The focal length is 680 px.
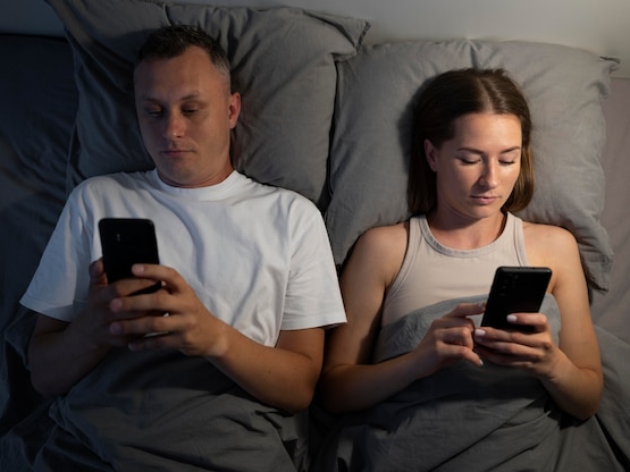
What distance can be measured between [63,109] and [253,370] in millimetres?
886

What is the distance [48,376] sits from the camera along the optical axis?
130cm

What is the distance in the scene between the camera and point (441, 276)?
4.56 feet

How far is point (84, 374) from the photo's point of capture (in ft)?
4.29

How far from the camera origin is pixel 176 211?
1.40 meters

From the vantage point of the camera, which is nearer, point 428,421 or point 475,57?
point 428,421

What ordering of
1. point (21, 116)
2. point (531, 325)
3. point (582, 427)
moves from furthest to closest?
1. point (21, 116)
2. point (582, 427)
3. point (531, 325)

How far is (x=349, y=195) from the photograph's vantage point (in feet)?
4.92

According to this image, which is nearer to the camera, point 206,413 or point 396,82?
point 206,413

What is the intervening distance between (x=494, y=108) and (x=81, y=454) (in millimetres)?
1025

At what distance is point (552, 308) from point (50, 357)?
95cm

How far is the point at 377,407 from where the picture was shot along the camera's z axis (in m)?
1.32

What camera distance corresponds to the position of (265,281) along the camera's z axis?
4.43ft

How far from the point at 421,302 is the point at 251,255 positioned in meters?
0.35

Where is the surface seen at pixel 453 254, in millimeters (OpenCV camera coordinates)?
(286, 39, 1411)

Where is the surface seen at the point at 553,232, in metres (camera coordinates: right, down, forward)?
(0.50, -0.01, 1.44)

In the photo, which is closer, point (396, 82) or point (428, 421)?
point (428, 421)

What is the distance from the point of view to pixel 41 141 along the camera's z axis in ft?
5.49

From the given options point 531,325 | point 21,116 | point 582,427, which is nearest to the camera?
point 531,325

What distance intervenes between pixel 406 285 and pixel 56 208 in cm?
84

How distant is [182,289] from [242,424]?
1.02ft

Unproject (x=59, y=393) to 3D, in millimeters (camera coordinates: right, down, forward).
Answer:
(-497, 306, 1332)

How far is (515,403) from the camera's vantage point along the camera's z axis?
1249 millimetres
